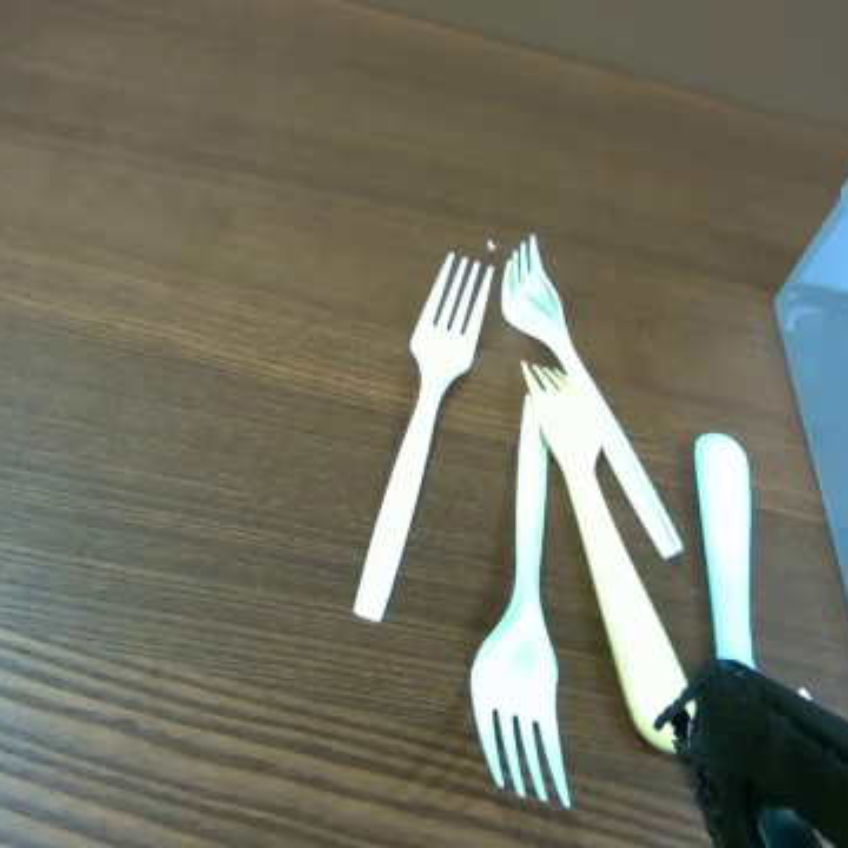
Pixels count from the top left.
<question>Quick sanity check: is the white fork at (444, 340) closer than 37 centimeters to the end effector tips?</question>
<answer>yes</answer>
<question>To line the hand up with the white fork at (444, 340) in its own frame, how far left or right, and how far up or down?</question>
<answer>4.7 centimeters right, then 3.7 centimeters down</answer>
